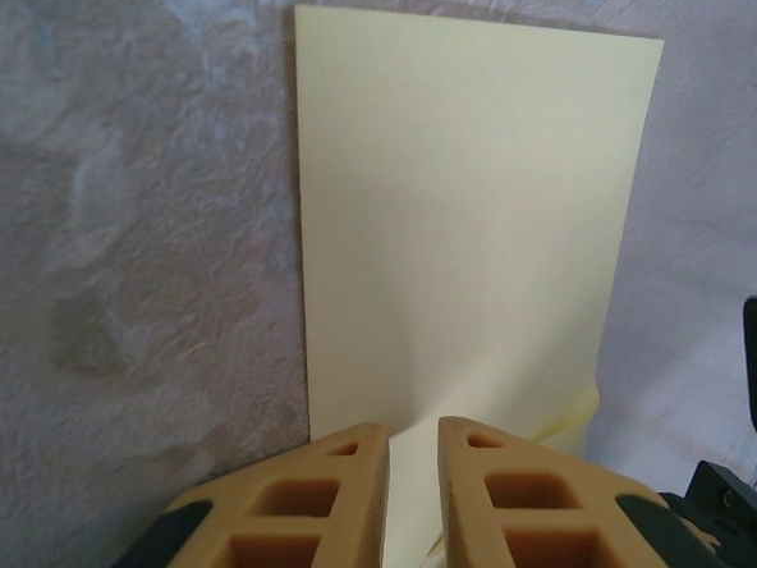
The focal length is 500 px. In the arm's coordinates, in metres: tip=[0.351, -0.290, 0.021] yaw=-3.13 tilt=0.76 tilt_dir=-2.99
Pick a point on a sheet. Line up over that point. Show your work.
Sheet: at (473, 236)
Where the gripper would land: (398, 432)
Offset right in the image ≈ 0.017 m
Offset up in the image ≈ 0.036 m
Image right, in the arm's axes = (cos(yaw), sin(yaw)) = (cos(-3.13), sin(-3.13)) = (-1.000, -0.012)
Image up, in the arm's axes = (-sin(yaw), cos(yaw)) = (0.012, -1.000)
Move = offset right · image right + offset up · image up = 0.017 · (-1.000, -0.012) + 0.036 · (0.012, -1.000) = (-0.017, -0.036) m
Goal = tip + move = (0.351, -0.290) + (-0.017, -0.036) = (0.334, -0.326) m
Distance to move = √((-0.017)² + (-0.036)²) = 0.040 m
Lined up already (within 0.02 m)? 0.040 ≥ 0.02, so no
